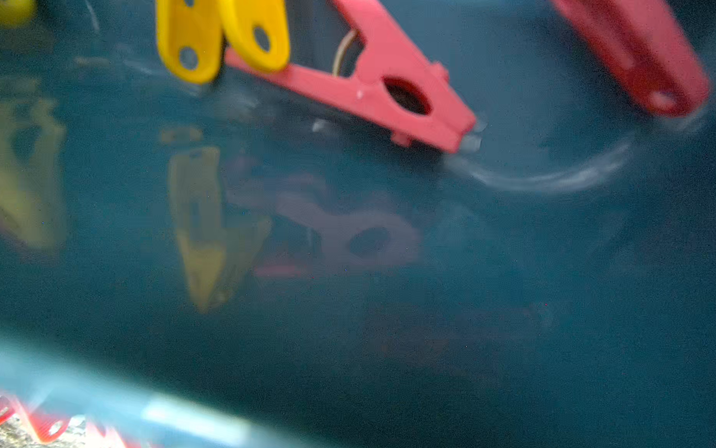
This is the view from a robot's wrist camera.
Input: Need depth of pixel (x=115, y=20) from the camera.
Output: around 68 mm
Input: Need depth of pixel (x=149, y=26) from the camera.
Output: around 67 mm
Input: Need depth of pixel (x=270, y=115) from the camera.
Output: around 68 mm
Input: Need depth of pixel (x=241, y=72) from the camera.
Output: around 66 mm
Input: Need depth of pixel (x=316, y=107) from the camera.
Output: around 67 mm
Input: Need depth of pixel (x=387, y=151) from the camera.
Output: around 68 mm
